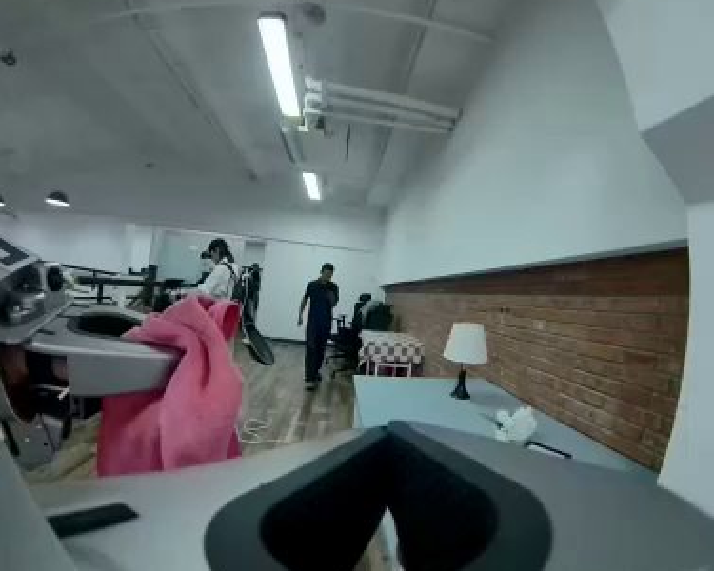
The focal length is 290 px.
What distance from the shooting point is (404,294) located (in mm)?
3838

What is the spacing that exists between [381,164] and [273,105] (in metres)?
1.599

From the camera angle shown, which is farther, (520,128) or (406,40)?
(406,40)

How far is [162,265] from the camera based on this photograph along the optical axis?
208.96 inches

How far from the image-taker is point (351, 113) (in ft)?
7.537

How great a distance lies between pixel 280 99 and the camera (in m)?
2.256

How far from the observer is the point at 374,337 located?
9.238ft

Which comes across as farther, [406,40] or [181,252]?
[181,252]

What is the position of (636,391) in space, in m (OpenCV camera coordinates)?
(0.864, 0.350, 0.628)

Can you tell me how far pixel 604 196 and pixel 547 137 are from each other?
45.3 centimetres

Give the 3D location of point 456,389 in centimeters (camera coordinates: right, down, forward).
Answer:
(46.8, 50.7, 128.9)

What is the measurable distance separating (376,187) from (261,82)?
2496 mm

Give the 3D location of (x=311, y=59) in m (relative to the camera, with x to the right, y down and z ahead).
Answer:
(-0.460, -2.009, 2.157)

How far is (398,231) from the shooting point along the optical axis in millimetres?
4009

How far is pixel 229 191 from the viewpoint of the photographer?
5.258 metres

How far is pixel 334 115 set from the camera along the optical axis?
2184 millimetres

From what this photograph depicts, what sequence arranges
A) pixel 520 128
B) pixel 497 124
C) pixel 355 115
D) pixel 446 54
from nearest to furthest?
1. pixel 520 128
2. pixel 497 124
3. pixel 446 54
4. pixel 355 115

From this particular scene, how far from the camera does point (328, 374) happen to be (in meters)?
3.779

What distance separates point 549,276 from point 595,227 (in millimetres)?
433

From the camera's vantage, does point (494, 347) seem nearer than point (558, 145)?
No

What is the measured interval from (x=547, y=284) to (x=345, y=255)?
4.547 metres

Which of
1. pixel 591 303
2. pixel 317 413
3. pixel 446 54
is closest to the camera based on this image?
pixel 591 303

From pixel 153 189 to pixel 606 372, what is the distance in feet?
22.701
